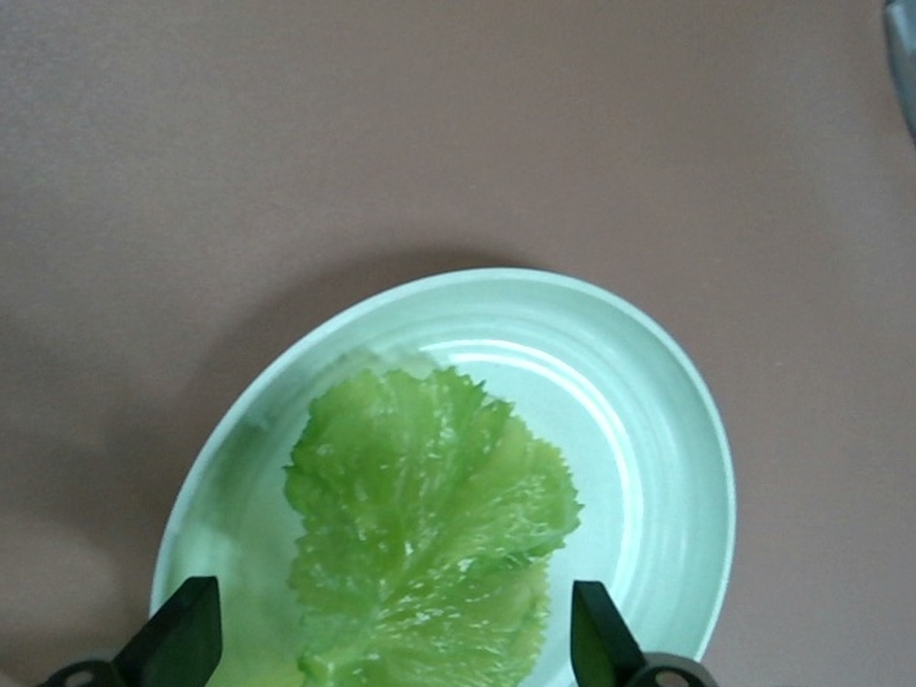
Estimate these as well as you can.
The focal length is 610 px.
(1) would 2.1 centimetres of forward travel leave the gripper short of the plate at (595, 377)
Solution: Yes
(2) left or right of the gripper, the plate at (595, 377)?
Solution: Right
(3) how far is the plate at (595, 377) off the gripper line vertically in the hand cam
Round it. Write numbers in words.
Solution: Up: six centimetres
